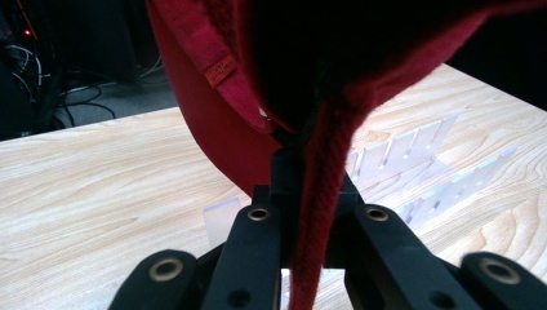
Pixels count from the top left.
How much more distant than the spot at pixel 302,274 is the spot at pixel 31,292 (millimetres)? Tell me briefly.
The spot at pixel 31,292 sits 135 mm further back.

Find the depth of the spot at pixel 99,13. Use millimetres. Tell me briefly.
It's about 1202 mm away.

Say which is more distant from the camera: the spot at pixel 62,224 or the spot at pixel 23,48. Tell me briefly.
The spot at pixel 23,48 is more distant.

